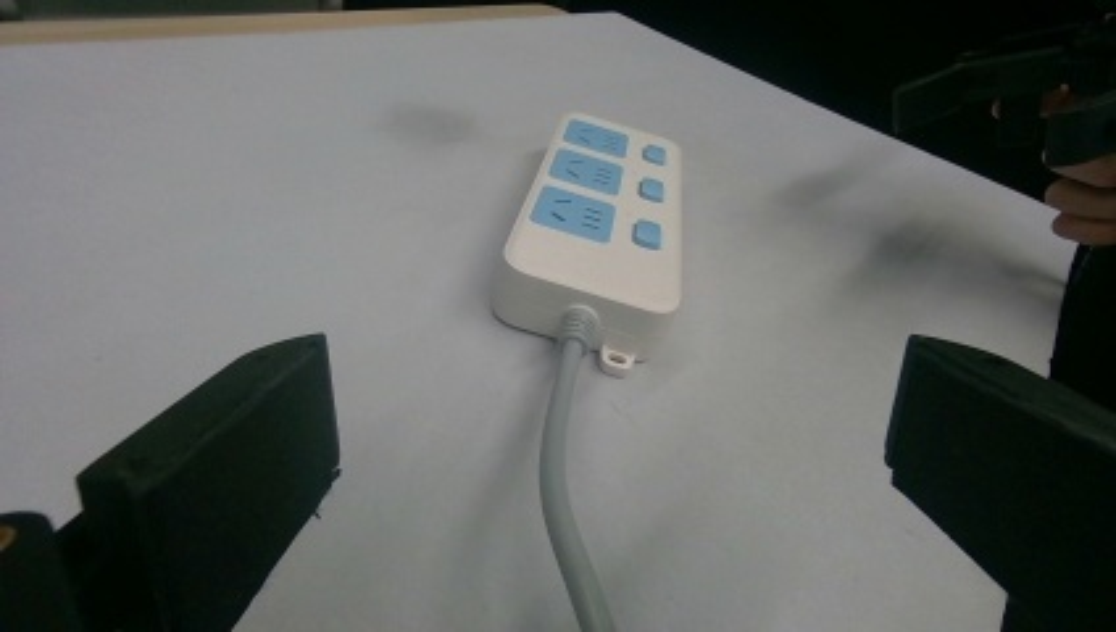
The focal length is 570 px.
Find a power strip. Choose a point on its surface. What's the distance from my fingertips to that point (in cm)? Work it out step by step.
Where the fingertips would meet: at (606, 354), depth ≈ 11.4 cm
Power strip: at (593, 240), depth ≈ 23.5 cm
Forward = object depth - fingertip depth = 23.5 - 11.4 = 12.1 cm
Right of the fingertips ≈ 0.5 cm
Down from the fingertips ≈ -3.8 cm
Distance = √(forward² + right² + down²) = √(12.1² + 0.5² + (-3.8)²) = 12.7 cm
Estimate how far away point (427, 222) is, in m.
0.271
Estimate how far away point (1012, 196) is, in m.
0.476
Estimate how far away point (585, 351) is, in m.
0.207
